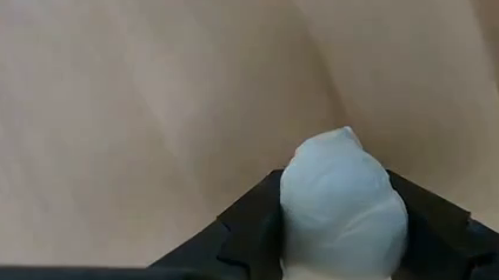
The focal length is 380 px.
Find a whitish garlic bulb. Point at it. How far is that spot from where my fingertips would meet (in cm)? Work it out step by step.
Where the fingertips would meet: at (334, 194), depth ≈ 11.0 cm
Whitish garlic bulb: at (343, 220), depth ≈ 7.9 cm
Forward = object depth - fingertip depth = 7.9 - 11.0 = -3.1 cm
Right of the fingertips ≈ -0.1 cm
Down from the fingertips ≈ 0.0 cm
Distance = √(forward² + right² + down²) = √((-3.1)² + (-0.1)² + 0.0²) = 3.1 cm
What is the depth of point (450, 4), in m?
0.103
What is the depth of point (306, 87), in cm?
10.2
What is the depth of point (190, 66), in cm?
9.9
